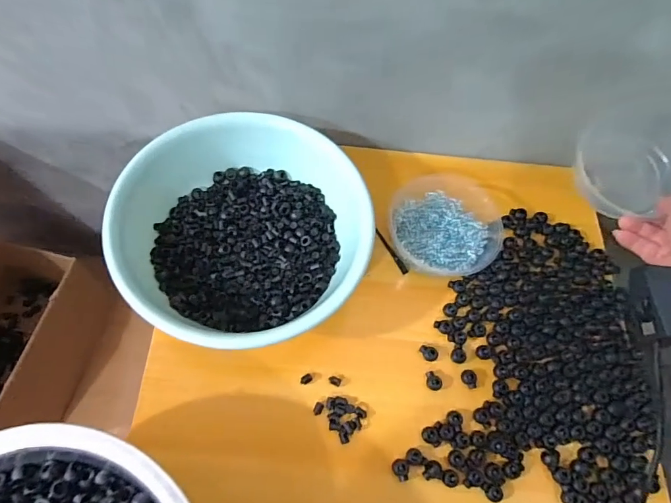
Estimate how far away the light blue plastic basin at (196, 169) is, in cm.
52.0
